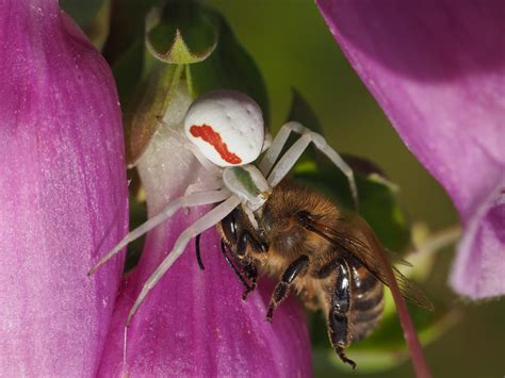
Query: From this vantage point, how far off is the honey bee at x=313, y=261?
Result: 10.6 cm
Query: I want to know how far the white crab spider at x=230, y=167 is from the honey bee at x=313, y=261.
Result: 0.8 cm
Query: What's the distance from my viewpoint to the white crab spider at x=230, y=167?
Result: 10.5 cm
